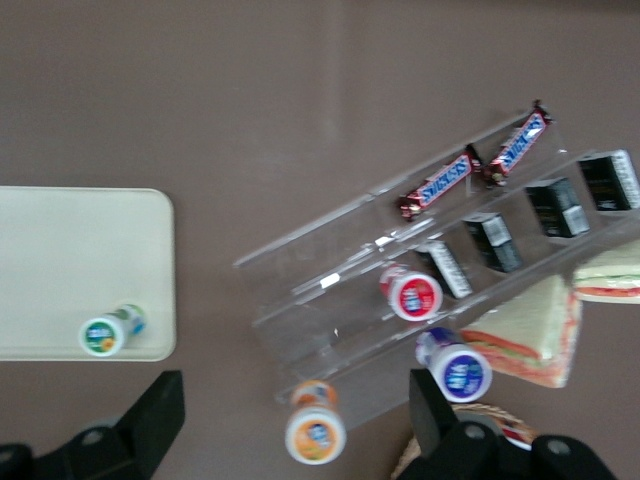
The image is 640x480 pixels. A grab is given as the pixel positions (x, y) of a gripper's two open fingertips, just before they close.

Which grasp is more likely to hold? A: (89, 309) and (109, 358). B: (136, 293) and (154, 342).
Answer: A

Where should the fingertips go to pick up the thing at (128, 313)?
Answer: [[97, 308], [127, 353]]

